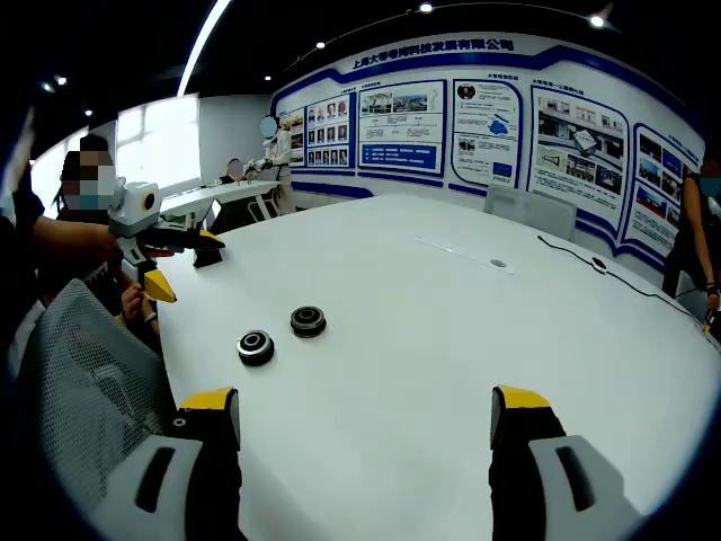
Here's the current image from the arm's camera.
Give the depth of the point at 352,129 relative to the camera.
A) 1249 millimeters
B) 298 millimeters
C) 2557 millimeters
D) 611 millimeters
C
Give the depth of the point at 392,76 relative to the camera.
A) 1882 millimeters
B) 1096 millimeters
A
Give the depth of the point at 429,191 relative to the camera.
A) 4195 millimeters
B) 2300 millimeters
B
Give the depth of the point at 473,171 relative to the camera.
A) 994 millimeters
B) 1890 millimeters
B
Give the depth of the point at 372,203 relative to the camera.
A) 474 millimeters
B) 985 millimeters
B
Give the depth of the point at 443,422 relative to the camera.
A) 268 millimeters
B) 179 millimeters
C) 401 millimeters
B
